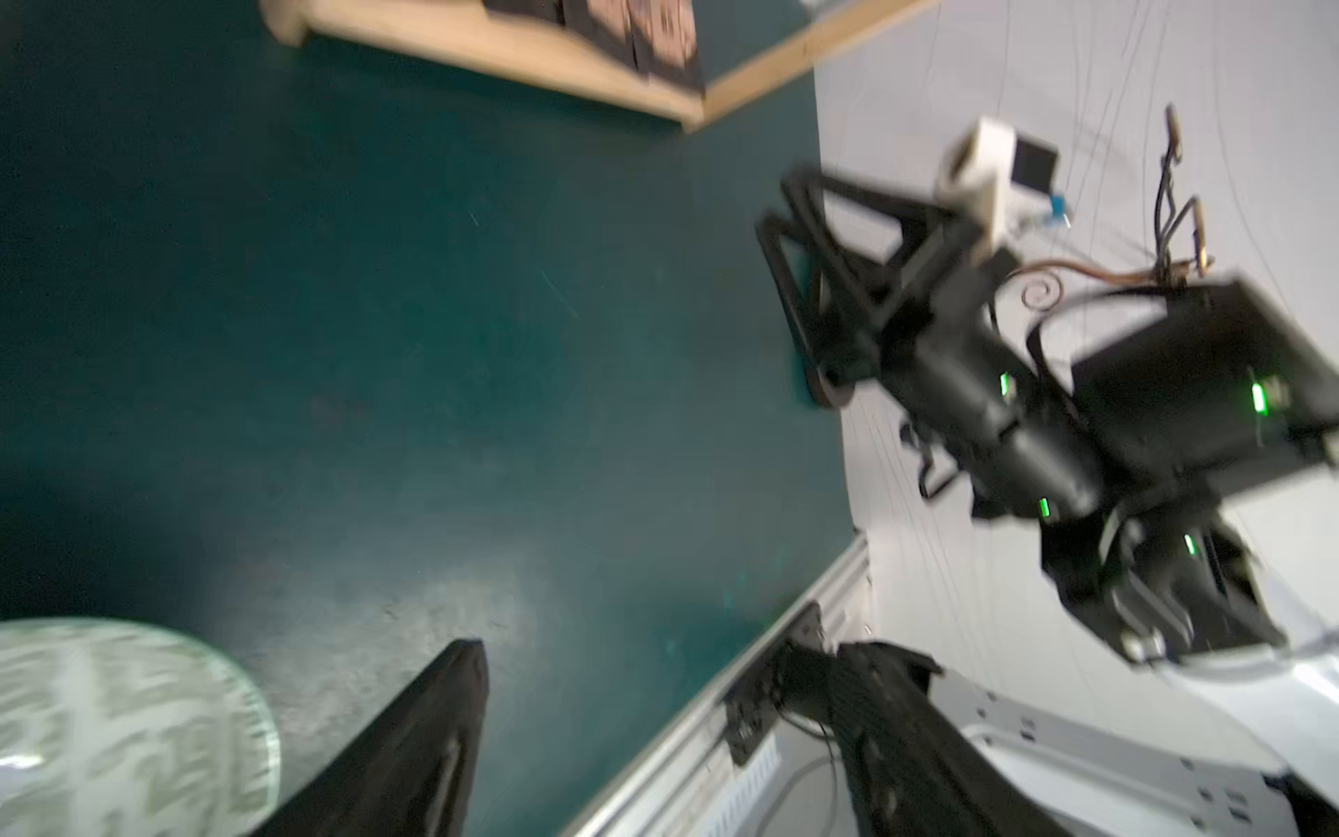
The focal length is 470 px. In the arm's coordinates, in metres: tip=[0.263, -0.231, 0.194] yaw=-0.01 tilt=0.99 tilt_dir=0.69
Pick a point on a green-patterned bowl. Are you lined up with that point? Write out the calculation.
Green-patterned bowl: pixel (108, 726)
Going straight down, the gripper lands at: (358, 552)
Offset right in the image ≈ -0.071 m
Offset up in the image ≈ -0.039 m
Image right, in the arm's axes = (cos(yaw), sin(yaw)) = (cos(-0.01), sin(-0.01)) = (1.000, -0.010)
Image up, in the arm's axes = (-sin(yaw), cos(yaw)) = (0.010, 1.000)
Move = offset right · image right + offset up · image up = -0.071 · (1.000, -0.010) + (-0.039) · (0.010, 1.000) = (-0.071, -0.038) m
Target = tip + move = (0.263, -0.231) + (-0.071, -0.038) = (0.192, -0.269) m
Length of the move = √((-0.071)² + (-0.038)²) = 0.081 m
Lined up (within 0.02 m)? 0.081 ≥ 0.02, so no
